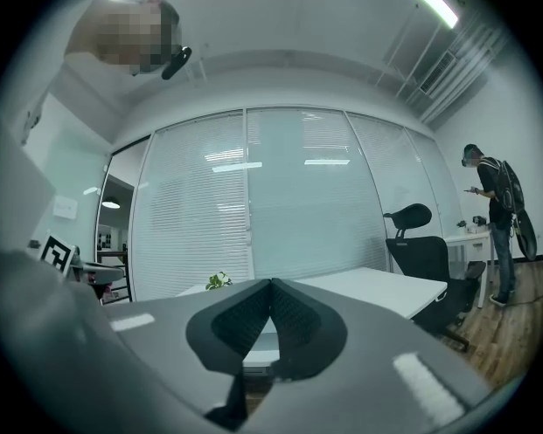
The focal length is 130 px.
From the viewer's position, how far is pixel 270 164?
959 mm

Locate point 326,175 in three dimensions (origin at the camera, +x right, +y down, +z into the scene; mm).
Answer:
(424, -322, 947)

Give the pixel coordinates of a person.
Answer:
(497,211)

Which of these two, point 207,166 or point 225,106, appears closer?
point 207,166

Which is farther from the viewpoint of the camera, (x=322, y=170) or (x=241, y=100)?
(x=241, y=100)

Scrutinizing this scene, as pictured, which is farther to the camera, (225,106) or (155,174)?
(225,106)

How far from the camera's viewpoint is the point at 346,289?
0.520 m

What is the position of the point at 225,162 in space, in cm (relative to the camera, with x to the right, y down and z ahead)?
(-36.9, -43.1, 97.3)

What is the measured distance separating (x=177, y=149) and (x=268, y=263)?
1.294 metres

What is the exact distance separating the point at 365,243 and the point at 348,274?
29.6 centimetres

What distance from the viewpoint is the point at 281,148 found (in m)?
0.991

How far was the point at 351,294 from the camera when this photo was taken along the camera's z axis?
1.497 ft

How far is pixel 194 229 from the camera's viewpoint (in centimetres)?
86.6

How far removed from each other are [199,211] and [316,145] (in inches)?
42.08

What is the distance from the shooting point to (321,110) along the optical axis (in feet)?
3.617

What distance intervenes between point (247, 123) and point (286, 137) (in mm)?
397

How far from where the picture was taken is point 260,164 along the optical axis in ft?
3.146

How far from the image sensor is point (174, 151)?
1.013 meters
